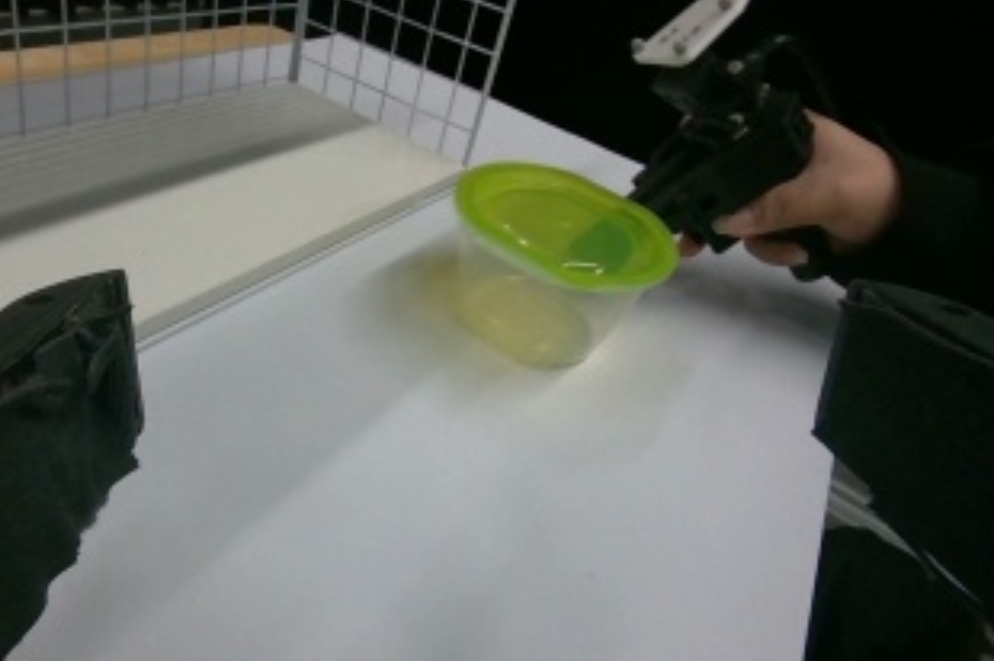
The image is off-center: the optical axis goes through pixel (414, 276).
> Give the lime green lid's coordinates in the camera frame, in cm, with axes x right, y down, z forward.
7.0, -3.0, 36.7
